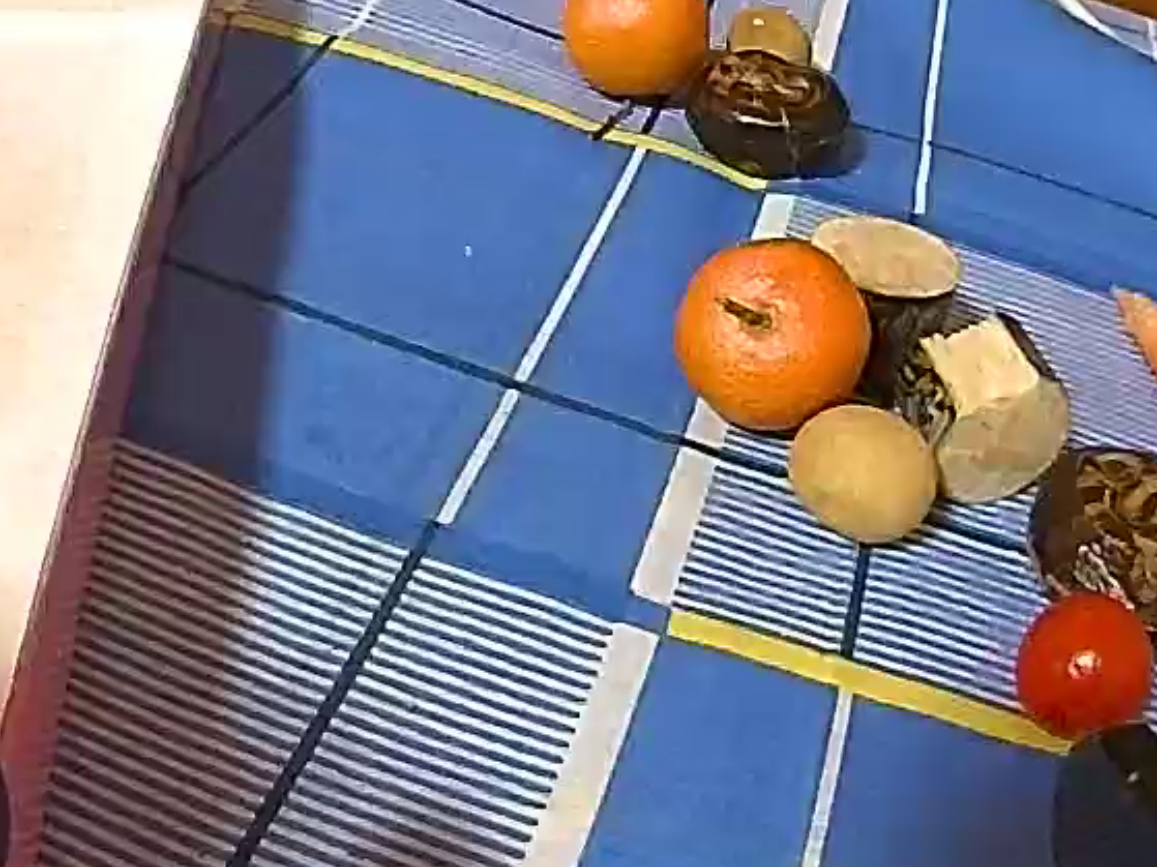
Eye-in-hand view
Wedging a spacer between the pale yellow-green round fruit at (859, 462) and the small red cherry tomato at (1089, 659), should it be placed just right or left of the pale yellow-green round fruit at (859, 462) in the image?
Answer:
Right.
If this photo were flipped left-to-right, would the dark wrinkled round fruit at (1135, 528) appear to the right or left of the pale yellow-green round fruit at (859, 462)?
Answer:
Left.
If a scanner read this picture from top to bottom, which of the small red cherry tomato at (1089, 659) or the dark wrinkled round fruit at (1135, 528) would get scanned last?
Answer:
The small red cherry tomato.
